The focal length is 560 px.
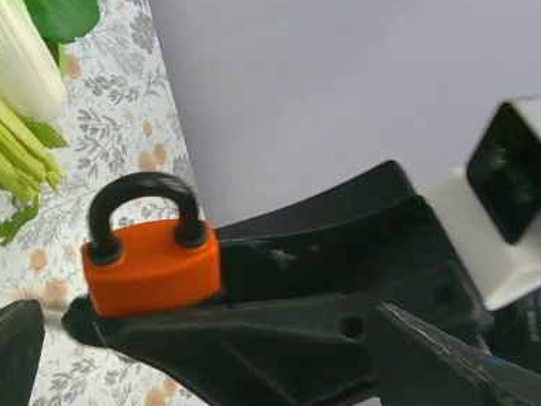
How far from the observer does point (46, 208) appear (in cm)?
55.4

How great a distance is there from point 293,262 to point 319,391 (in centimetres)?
5.0

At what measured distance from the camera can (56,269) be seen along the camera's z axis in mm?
550

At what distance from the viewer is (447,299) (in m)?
0.196

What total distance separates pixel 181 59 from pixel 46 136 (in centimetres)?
44.6

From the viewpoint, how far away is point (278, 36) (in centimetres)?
79.1

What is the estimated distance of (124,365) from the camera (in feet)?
2.014

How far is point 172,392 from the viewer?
68.7cm

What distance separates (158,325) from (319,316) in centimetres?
5.5

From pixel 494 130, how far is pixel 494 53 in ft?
1.784

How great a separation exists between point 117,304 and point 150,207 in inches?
22.03

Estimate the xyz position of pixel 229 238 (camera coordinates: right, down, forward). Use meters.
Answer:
(-0.015, 0.013, 0.208)

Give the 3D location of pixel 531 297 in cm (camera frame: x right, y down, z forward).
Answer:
(11.5, 4.2, 25.7)

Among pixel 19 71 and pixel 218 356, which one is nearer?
pixel 218 356

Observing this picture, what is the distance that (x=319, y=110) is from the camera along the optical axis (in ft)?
2.586

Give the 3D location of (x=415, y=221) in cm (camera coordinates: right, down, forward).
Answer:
(5.6, 0.8, 22.6)

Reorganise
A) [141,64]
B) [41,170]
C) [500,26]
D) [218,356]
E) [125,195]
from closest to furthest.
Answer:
[125,195], [218,356], [41,170], [500,26], [141,64]

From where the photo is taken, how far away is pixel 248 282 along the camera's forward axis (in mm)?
224

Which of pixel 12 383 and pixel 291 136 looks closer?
pixel 12 383

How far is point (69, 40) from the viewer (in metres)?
0.453

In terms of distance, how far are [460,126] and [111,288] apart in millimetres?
643

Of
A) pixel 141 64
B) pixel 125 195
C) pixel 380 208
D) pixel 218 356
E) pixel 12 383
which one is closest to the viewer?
pixel 12 383

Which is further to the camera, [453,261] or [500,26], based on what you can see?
[500,26]
